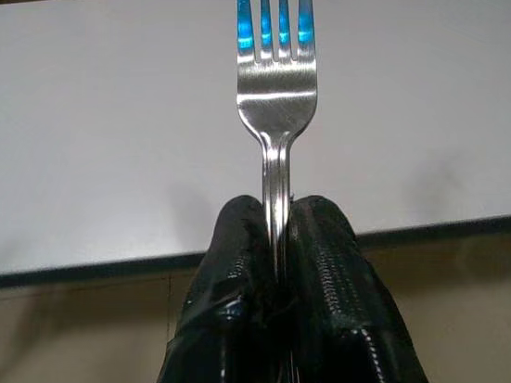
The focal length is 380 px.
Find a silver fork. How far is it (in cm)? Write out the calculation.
Pixel: (277, 107)
Opposite edges: (242, 121), (310, 121)
Size in the image = 310 − 242 = 68 px
Actual size ≈ 2.0 cm
Depth = focal length × actual size / size in the image = 380 × 2.0 / 68 = 11.2 cm
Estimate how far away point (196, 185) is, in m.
0.26
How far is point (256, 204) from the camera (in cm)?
9.3
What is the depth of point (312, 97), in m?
0.11
